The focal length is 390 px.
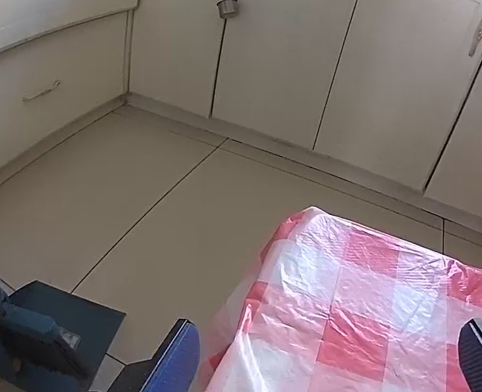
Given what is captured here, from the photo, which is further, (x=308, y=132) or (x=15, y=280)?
(x=308, y=132)

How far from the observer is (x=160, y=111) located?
1.396 metres

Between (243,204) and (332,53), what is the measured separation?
1.612 ft

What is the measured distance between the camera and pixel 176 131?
1353 mm

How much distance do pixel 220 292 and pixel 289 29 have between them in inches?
28.74

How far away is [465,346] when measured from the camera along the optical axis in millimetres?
95

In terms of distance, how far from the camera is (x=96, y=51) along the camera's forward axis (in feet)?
3.783

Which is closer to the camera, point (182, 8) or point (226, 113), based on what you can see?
point (182, 8)

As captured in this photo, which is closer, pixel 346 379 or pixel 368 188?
pixel 346 379

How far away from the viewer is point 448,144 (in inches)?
38.70

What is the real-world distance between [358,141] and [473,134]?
34.5 centimetres

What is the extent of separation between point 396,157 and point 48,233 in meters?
0.998

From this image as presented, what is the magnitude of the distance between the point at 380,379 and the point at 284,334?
8.1 cm

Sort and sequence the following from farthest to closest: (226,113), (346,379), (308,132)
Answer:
(226,113) → (308,132) → (346,379)

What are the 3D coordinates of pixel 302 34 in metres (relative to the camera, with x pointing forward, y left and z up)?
(1.024, -0.155, 0.459)

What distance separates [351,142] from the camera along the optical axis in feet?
3.720

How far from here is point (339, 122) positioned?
1.115 metres

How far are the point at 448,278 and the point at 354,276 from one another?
107 millimetres

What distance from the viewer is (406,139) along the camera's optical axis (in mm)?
1042

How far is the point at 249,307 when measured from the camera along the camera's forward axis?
296mm

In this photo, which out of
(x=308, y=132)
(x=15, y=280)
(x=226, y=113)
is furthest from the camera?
(x=226, y=113)

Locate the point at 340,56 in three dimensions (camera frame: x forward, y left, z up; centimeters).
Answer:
(100.9, -26.1, 39.5)

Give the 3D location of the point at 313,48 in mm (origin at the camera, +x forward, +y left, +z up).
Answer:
(1029, -189, 420)
